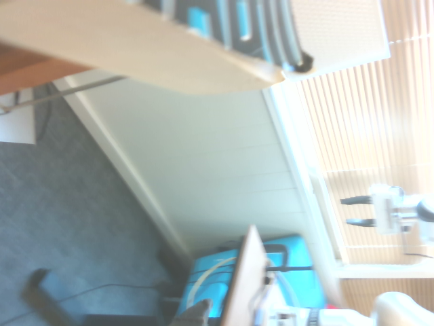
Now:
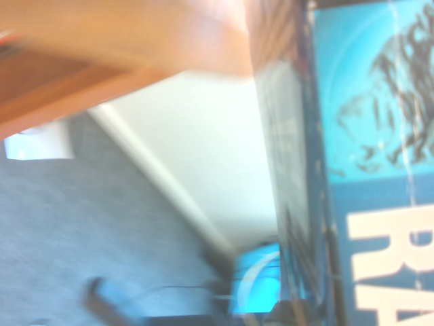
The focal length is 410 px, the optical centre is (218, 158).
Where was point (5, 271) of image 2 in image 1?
out of view
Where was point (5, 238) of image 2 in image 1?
out of view
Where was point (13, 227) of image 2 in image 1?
out of view
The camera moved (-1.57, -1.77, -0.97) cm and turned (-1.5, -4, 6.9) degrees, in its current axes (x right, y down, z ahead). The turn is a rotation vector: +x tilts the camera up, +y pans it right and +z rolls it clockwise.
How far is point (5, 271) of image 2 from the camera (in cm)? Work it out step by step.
In image 1: out of view, so can't triangulate
Depth ≈ 115.4 cm
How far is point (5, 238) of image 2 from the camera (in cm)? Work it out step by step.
In image 1: out of view, so can't triangulate
Depth ≈ 117.1 cm
